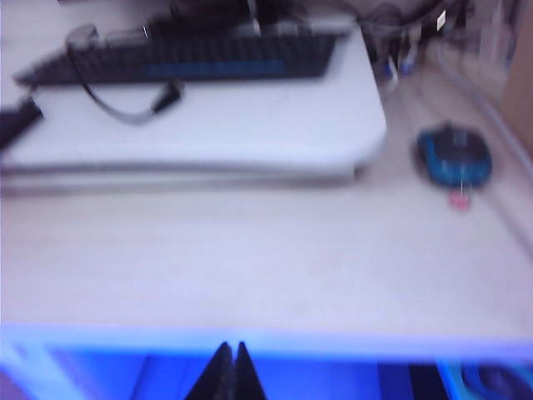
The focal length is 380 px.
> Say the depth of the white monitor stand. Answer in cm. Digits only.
35.1
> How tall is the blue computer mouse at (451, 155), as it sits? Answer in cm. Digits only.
3.3
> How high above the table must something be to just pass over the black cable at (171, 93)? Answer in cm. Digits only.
7.1
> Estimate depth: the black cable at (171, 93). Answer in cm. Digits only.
43.2
